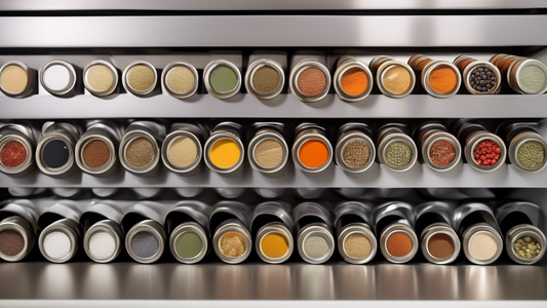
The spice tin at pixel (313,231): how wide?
About 4.5 centimeters
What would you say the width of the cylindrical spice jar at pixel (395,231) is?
About 4.7 centimeters
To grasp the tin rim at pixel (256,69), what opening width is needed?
About 4.9 centimeters
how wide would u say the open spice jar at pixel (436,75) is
About 4.5 centimeters
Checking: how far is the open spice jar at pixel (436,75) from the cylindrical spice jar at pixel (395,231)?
About 19.9 centimeters
